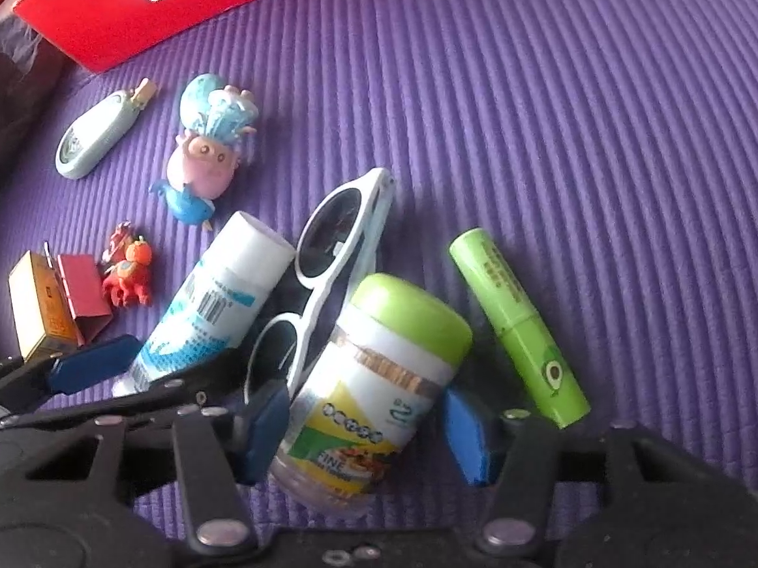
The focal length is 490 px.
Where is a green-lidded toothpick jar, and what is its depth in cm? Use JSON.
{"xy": [373, 389], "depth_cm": 14.3}
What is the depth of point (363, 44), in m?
0.245
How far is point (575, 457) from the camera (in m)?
0.084
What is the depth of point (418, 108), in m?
0.221
